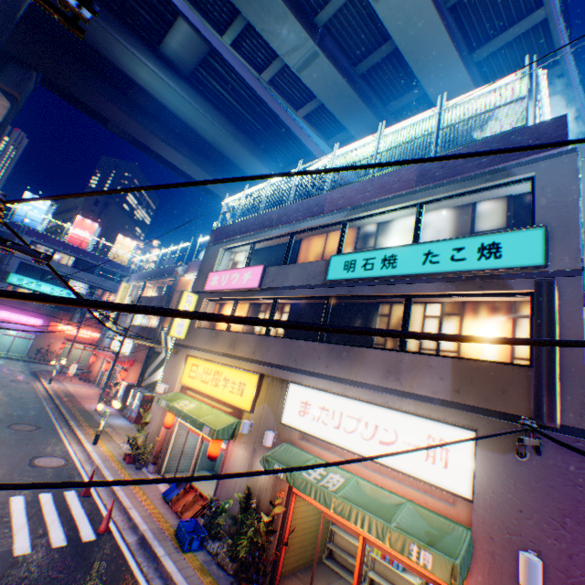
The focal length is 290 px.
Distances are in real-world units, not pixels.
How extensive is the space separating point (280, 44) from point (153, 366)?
23005 mm

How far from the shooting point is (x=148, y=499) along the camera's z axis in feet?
35.8

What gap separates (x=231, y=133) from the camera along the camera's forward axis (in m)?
26.3

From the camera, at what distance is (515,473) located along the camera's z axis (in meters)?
5.37

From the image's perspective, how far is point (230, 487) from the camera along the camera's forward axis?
10164 mm

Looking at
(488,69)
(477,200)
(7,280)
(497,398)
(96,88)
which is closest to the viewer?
(497,398)

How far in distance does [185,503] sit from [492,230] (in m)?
13.3

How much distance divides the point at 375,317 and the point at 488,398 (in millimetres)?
3702

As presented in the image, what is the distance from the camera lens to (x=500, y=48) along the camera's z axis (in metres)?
15.9

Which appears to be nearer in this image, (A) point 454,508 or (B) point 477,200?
(A) point 454,508

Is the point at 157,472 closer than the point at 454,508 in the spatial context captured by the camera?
No

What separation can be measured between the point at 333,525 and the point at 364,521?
522cm

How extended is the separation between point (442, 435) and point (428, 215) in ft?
20.6

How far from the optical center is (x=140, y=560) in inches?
318

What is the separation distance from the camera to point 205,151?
3120 cm

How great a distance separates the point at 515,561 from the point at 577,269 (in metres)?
5.45

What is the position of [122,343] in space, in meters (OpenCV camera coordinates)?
(-12.96, 3.88, 22.36)

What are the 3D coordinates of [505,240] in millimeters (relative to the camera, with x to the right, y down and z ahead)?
(4936, -1199, 6793)

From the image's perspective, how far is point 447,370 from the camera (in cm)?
671

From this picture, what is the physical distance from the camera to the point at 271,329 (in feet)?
39.9

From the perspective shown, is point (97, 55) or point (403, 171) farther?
point (97, 55)

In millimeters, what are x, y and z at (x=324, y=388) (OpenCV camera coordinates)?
(1009, 3086, 9359)

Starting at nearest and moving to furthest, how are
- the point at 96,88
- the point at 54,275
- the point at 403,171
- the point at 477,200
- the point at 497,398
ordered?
the point at 497,398 → the point at 477,200 → the point at 403,171 → the point at 96,88 → the point at 54,275
